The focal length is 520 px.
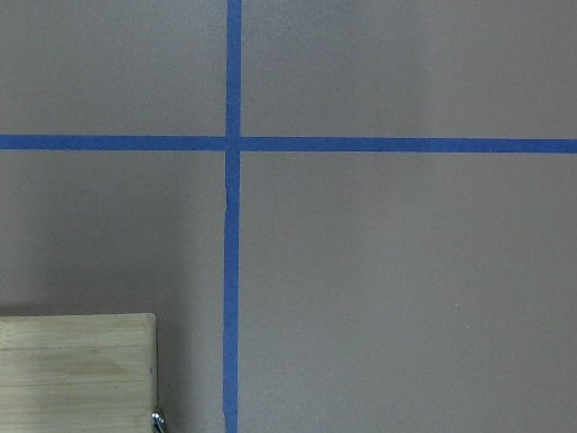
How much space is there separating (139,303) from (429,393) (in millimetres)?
211

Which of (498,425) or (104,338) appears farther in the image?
(498,425)

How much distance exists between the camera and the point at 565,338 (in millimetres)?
371

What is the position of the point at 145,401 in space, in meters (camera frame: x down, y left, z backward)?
(0.119, 0.093, -0.340)

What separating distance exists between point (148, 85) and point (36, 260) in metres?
0.142

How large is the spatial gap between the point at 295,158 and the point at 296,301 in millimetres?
100

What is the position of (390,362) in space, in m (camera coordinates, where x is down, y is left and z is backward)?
(0.102, -0.071, -0.365)

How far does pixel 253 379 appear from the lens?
36.0cm

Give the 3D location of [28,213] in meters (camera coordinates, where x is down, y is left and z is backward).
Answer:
(-0.002, 0.177, -0.356)

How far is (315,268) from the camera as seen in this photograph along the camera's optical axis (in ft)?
1.194

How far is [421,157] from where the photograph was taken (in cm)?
36.9

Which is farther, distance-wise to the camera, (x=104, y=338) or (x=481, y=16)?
(x=481, y=16)

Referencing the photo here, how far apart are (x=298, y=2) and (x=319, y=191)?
0.446 ft

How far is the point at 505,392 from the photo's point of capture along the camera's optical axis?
0.368m

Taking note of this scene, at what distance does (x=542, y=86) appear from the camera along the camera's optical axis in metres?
0.374

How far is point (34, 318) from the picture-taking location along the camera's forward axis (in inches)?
13.31

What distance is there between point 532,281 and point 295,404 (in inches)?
7.49

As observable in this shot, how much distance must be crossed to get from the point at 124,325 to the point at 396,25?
280 mm

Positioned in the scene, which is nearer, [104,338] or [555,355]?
[104,338]

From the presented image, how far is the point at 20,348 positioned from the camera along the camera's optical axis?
1.100 feet

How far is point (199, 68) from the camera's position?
0.363 metres
